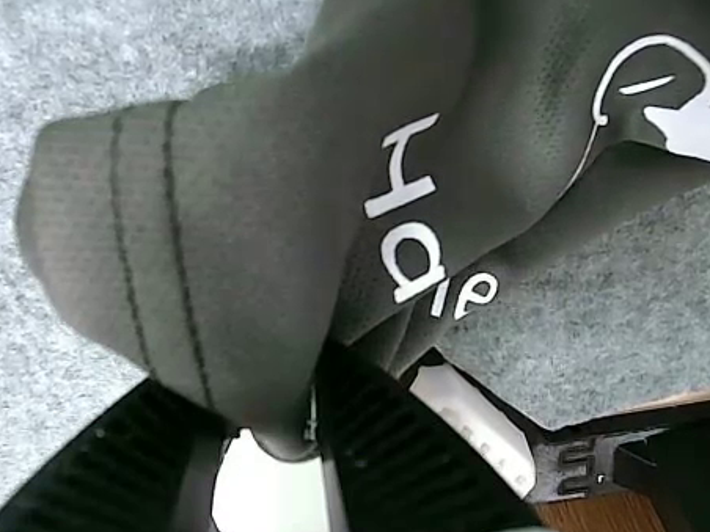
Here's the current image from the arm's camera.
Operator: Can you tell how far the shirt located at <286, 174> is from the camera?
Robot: about 9.9 cm
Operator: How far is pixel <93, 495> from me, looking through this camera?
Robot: about 9.0 cm
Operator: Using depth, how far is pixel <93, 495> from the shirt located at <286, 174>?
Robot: about 4.9 cm
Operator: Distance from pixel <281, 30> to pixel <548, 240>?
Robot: about 8.5 cm
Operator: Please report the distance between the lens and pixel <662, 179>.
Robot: about 17.8 cm
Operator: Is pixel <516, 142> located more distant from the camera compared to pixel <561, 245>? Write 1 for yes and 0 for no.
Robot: 0
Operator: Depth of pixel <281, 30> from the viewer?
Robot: about 16.9 cm
